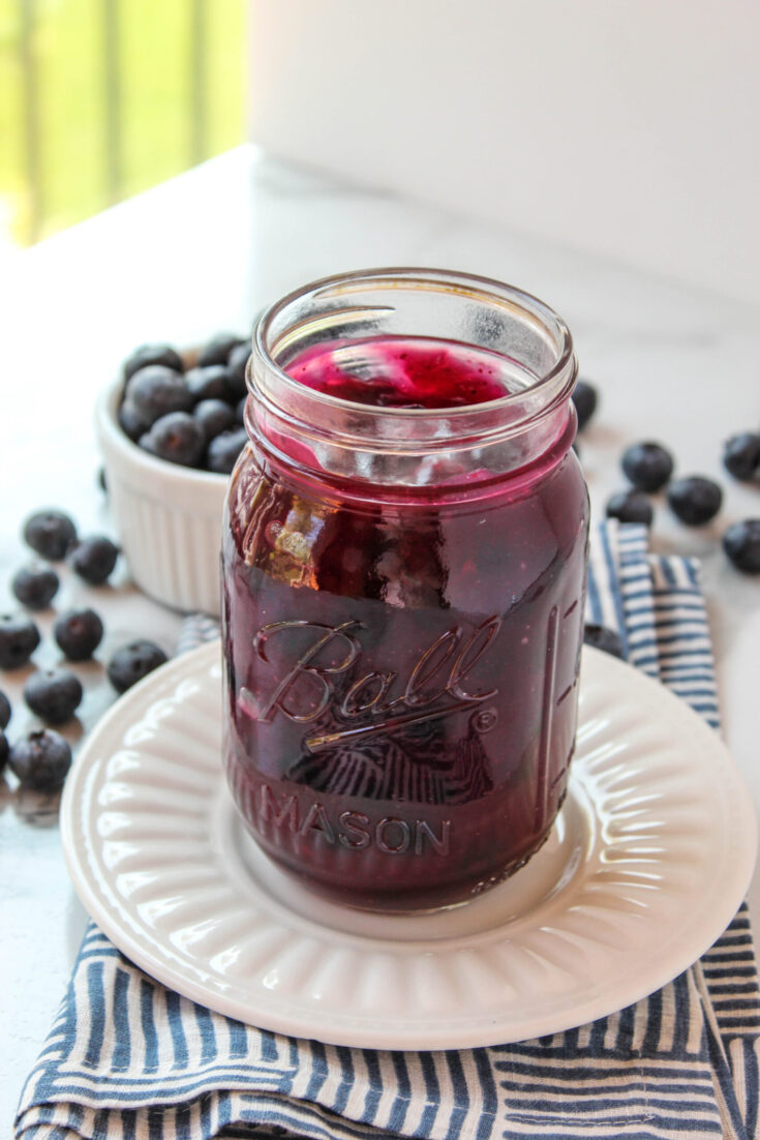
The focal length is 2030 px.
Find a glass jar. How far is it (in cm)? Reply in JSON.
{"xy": [404, 583], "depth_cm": 39.2}
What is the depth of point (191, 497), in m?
0.538
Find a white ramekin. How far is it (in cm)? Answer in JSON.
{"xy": [163, 516], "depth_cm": 54.7}
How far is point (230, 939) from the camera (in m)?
0.418
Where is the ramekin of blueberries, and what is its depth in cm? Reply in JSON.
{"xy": [174, 462], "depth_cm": 55.1}
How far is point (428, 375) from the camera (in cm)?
42.3
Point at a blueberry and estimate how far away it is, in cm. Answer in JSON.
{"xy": [157, 393], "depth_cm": 56.0}
